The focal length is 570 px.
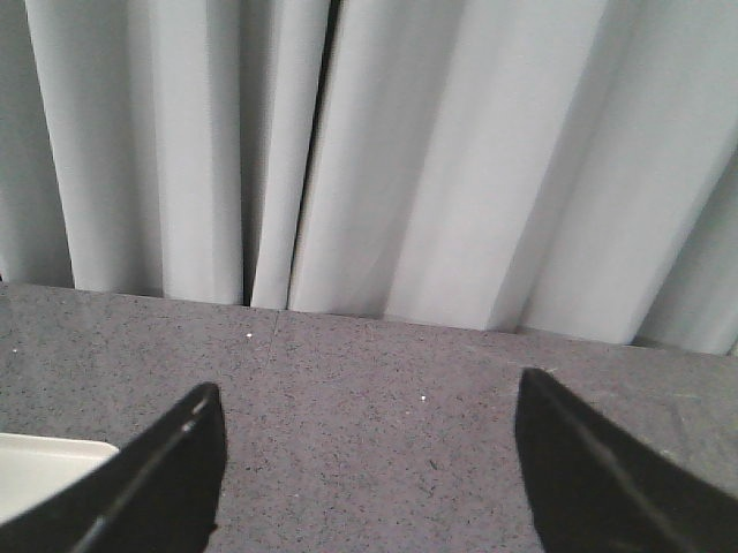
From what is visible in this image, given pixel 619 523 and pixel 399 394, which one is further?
pixel 399 394

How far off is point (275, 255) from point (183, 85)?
0.193m

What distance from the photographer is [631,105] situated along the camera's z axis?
1.836ft

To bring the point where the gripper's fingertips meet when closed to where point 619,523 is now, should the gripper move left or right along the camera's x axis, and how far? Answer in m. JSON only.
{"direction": "right", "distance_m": 0.029}

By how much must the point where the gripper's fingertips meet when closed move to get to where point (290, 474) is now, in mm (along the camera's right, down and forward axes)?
(-68, 148, 371)

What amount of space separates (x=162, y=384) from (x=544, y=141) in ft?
1.422

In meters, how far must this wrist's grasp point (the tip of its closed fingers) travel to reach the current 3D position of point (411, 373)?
0.495

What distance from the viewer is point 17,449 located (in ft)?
1.536

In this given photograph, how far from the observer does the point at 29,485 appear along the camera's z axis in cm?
44.6

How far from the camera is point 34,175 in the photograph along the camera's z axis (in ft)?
1.979

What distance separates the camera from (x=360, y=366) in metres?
0.602

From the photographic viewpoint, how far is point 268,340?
61.6 cm

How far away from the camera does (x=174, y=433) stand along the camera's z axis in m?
0.090

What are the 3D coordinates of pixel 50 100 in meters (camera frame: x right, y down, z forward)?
(-0.285, -0.147, 0.518)

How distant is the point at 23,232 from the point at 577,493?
0.685m

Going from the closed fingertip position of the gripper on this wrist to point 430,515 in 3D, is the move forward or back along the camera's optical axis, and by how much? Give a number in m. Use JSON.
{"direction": "forward", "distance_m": 0.356}

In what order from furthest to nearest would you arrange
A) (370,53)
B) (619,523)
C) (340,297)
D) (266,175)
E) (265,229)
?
(340,297) → (265,229) → (266,175) → (370,53) → (619,523)

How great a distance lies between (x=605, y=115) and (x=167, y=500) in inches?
23.09

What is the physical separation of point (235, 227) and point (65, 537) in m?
0.553

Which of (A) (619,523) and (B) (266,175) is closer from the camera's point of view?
(A) (619,523)

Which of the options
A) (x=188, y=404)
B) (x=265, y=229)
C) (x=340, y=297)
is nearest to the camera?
(x=188, y=404)

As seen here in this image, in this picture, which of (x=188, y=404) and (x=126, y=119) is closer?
(x=188, y=404)

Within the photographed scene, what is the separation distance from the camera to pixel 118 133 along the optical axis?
0.569 metres

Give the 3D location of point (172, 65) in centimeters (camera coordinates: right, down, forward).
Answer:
(-17.1, -17.5, 50.6)

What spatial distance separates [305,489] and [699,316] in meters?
0.518

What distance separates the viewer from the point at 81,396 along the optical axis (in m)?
0.526

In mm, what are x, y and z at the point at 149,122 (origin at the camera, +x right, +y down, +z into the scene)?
(-214, -139, 566)
